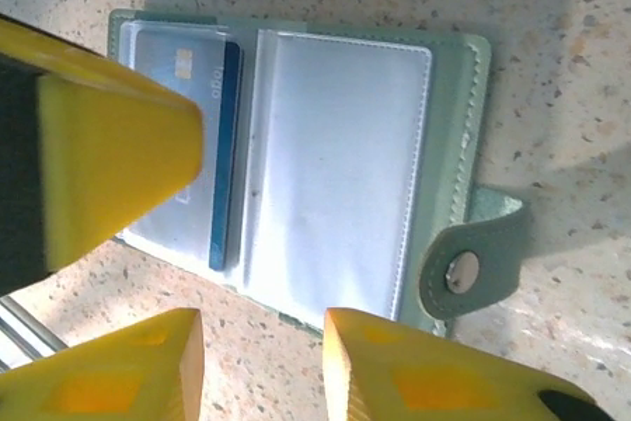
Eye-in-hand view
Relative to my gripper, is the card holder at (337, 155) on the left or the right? right
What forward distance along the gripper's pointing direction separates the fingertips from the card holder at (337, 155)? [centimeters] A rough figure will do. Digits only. 8
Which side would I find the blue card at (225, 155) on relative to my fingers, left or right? left
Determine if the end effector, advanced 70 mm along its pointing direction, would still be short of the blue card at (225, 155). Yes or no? Yes
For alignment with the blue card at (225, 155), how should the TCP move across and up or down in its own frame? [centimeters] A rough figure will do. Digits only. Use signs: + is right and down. -1, 2
